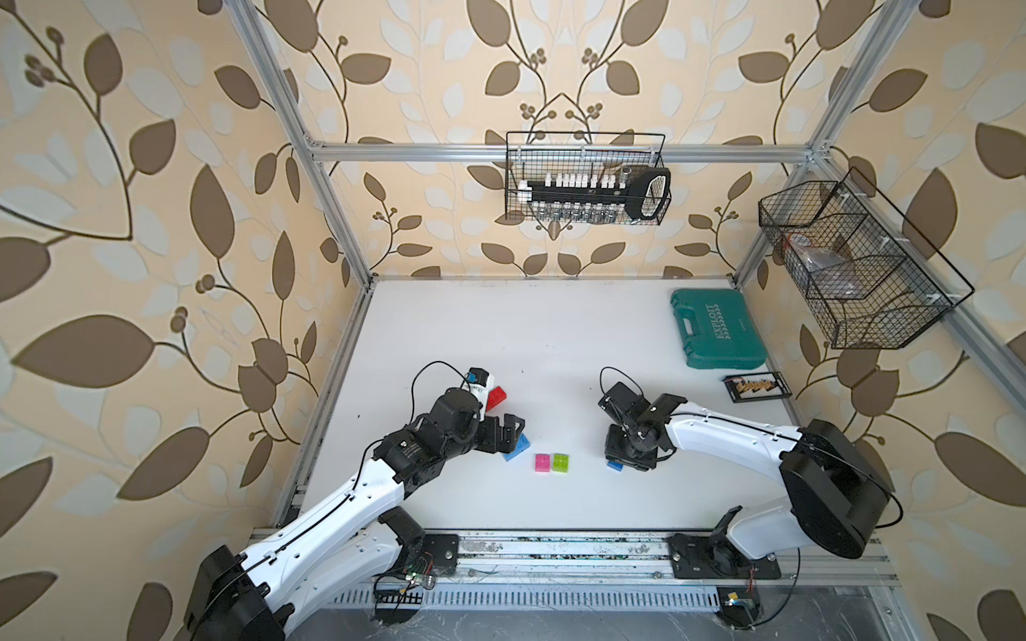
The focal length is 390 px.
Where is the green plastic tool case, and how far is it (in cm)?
(717, 327), 104.4 cm
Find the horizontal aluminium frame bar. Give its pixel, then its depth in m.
(310, 154), 0.934 m
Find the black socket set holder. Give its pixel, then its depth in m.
(640, 193), 0.848 m
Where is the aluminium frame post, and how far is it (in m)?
(890, 23), 0.723 m
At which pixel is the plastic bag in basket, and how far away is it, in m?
(832, 274), 0.713 m
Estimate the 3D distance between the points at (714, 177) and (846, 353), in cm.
50.4
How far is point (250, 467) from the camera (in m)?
0.773
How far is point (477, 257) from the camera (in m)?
1.201
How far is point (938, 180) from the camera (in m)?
0.662
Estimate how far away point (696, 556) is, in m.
0.746
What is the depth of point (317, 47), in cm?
78.8
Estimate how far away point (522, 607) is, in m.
0.708
